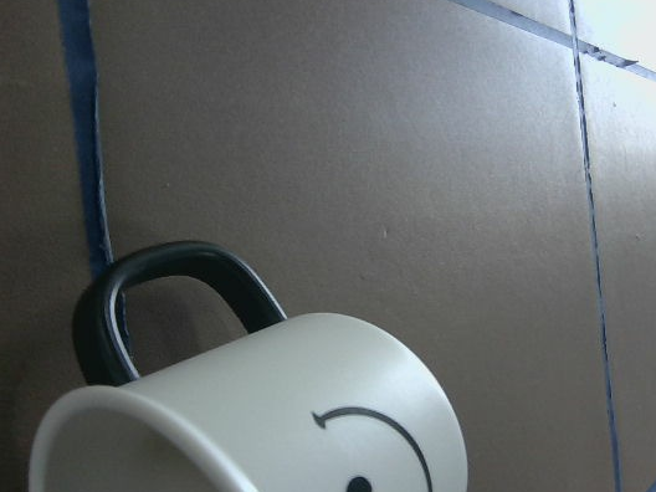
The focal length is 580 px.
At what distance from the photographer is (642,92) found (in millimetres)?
571

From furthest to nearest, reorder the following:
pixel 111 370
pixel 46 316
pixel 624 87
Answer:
pixel 624 87 → pixel 46 316 → pixel 111 370

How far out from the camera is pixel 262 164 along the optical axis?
0.232 m

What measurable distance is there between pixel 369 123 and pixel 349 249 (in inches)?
2.49

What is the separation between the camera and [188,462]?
13.2cm

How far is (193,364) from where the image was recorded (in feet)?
0.422

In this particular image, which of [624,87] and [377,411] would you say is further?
[624,87]

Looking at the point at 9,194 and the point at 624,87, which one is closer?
the point at 9,194

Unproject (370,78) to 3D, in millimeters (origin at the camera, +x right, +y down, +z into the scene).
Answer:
(21, -81, 283)

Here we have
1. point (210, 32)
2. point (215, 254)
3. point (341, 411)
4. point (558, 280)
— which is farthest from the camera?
point (558, 280)

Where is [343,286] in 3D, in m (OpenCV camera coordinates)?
(0.007, 0.018, 0.259)

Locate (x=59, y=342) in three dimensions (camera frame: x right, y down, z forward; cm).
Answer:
(-8.1, 2.9, 17.2)

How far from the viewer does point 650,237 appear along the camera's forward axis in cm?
55.9

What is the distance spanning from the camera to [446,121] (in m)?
0.326

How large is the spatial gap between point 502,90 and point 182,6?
0.232 m

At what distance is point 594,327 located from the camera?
0.452 metres

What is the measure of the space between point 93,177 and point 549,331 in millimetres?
323

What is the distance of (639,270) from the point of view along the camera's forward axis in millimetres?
531

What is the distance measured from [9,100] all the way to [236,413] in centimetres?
11.9

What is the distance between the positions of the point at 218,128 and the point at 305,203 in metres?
0.050

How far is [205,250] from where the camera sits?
0.631ft

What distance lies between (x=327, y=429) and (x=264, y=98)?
153mm

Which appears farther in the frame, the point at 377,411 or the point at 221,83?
the point at 221,83
